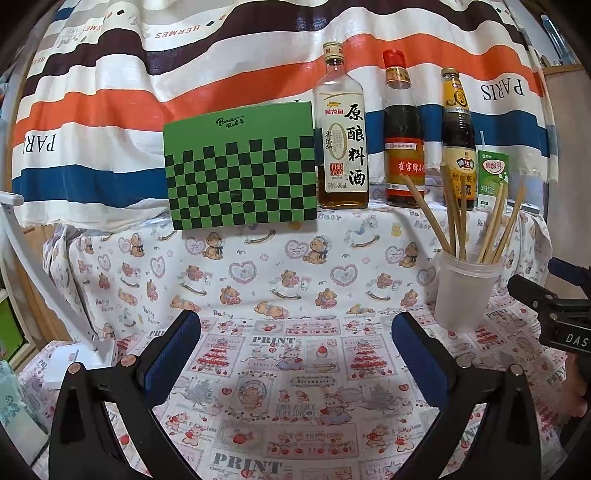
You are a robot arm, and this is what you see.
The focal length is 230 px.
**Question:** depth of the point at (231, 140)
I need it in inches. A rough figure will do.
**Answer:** 8 in

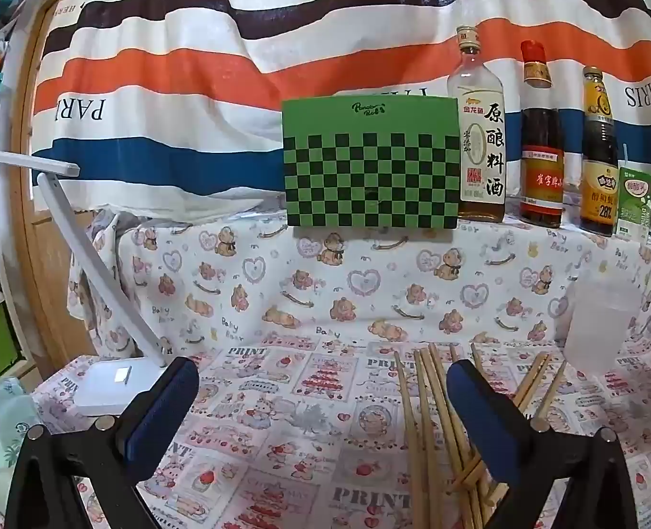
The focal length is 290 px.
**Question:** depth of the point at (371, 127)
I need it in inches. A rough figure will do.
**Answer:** 10 in

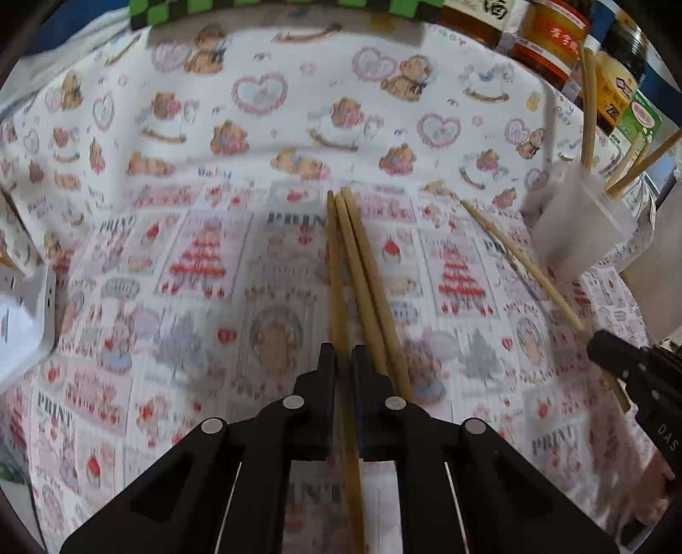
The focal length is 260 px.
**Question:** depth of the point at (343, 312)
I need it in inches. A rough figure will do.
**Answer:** 6 in

